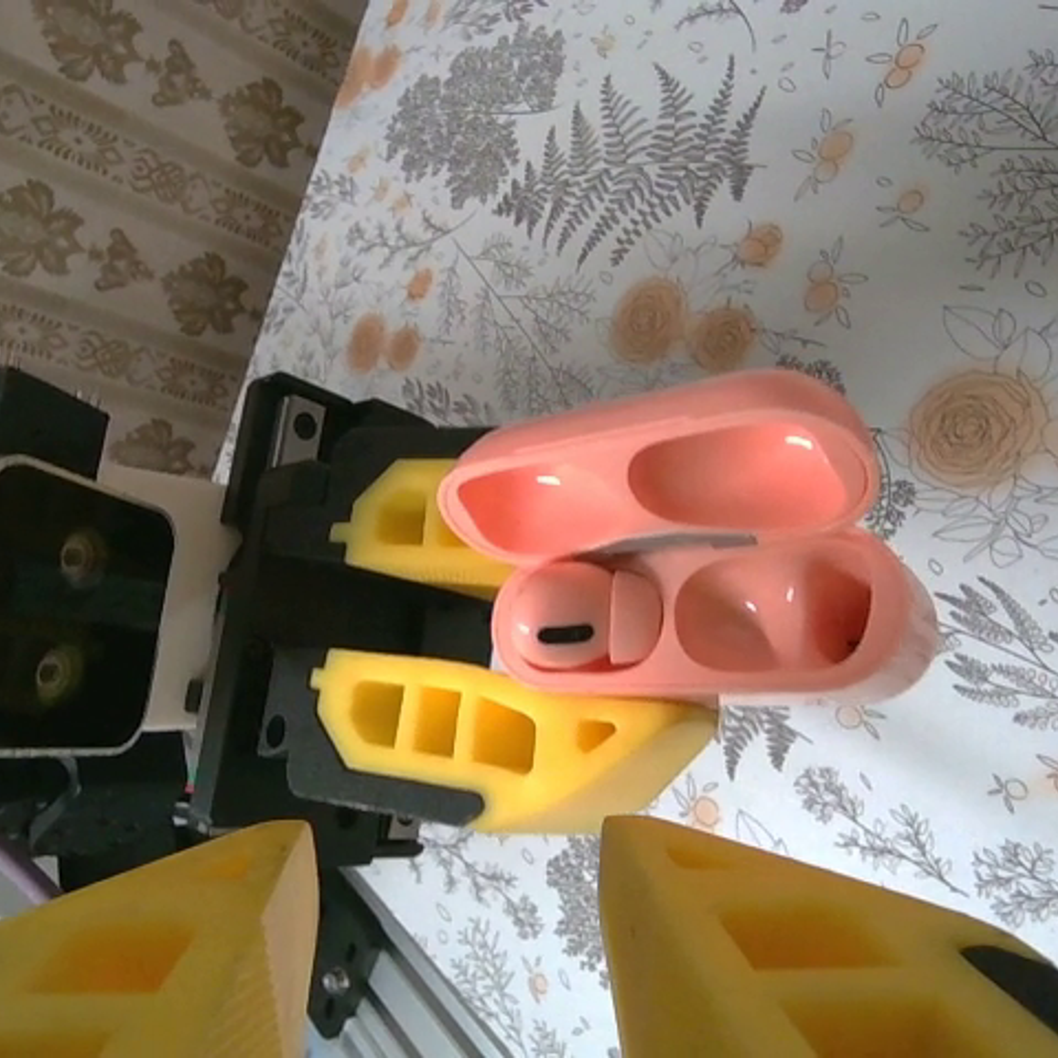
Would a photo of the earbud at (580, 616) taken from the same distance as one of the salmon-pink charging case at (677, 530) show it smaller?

yes

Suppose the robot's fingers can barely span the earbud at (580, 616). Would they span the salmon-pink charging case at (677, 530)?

no

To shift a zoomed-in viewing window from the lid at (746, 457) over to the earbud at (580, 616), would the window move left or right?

left

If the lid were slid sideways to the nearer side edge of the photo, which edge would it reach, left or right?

right

